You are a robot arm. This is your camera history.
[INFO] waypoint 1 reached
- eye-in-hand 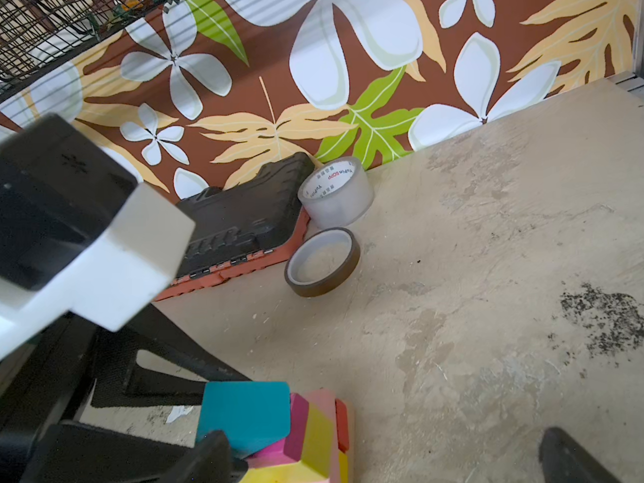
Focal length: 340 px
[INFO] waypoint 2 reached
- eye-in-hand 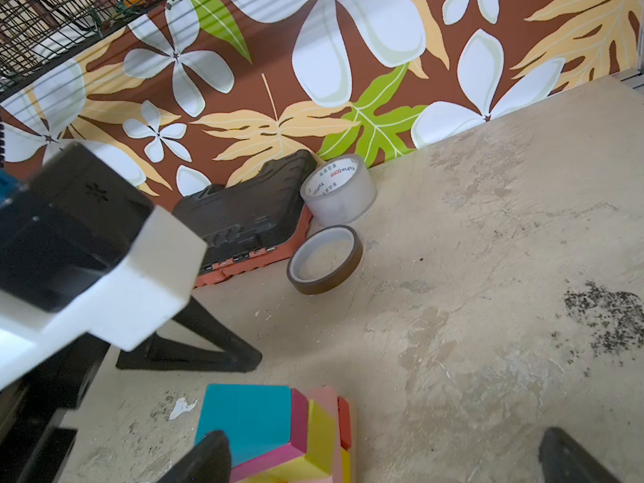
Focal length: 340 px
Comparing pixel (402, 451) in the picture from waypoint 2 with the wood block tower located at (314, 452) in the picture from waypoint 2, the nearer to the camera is the wood block tower located at (314, 452) in the picture from waypoint 2.
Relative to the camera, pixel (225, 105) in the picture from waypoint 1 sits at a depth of 551 millimeters.
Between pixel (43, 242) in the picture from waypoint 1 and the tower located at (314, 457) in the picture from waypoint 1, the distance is 157 millimeters.
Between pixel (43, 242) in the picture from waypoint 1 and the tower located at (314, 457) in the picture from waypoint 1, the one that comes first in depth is pixel (43, 242) in the picture from waypoint 1.
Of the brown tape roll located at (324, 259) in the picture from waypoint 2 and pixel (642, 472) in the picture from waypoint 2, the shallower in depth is pixel (642, 472) in the picture from waypoint 2.
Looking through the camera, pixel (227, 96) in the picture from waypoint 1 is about 542 millimeters away.
